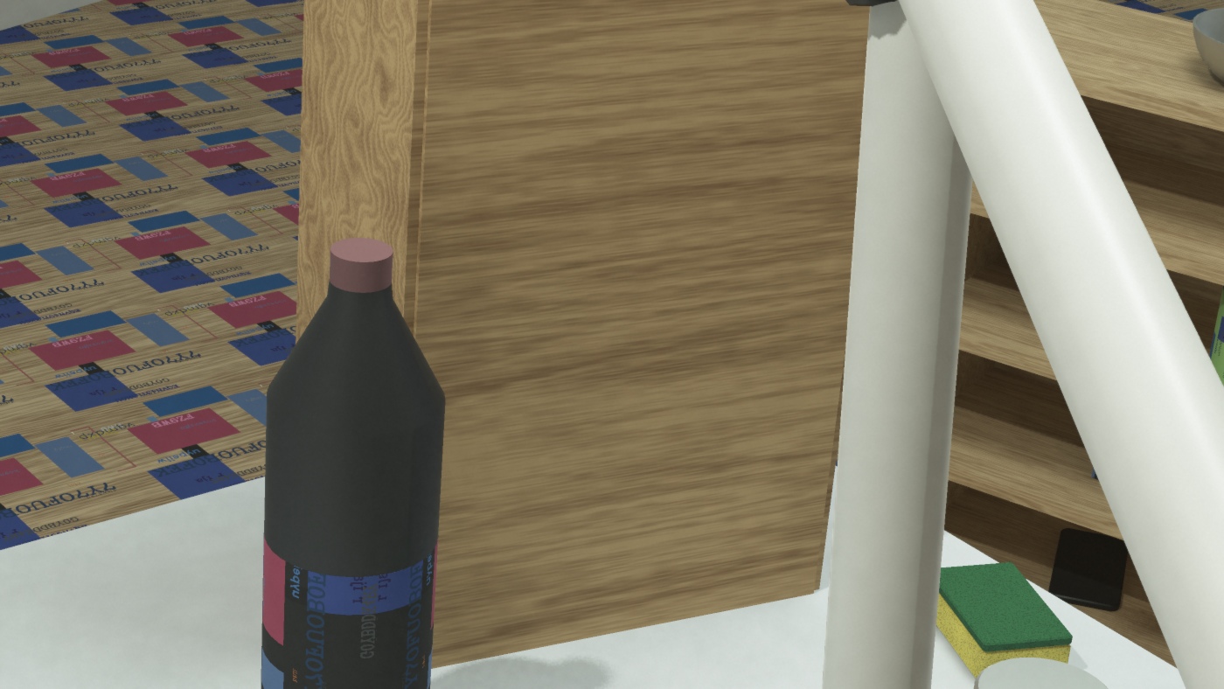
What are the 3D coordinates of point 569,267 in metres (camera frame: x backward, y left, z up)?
(-1.337, 0.023, 0.043)

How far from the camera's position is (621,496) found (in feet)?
4.660

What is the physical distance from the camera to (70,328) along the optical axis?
3.459 m

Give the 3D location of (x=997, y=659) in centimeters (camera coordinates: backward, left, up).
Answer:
(-143.6, -22.8, -18.6)

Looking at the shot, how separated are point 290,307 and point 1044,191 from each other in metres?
2.880

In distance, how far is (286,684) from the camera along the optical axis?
1.233 metres

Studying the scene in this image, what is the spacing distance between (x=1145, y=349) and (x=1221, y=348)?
175.8 cm

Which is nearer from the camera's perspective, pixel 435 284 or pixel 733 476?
pixel 435 284

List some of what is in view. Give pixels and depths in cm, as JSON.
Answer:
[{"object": "sponge", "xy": [997, 616], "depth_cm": 145.8}]

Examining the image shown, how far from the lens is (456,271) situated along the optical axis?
4.284ft

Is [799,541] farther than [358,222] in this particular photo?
Yes

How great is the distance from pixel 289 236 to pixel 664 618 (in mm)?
2433

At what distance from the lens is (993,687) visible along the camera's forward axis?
49.15 inches

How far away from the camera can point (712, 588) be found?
1.482 m

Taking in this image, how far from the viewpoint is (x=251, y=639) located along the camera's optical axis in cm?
142.4

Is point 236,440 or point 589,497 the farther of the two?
point 236,440

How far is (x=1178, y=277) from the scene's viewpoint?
8.727 ft

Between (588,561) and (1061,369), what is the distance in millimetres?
725
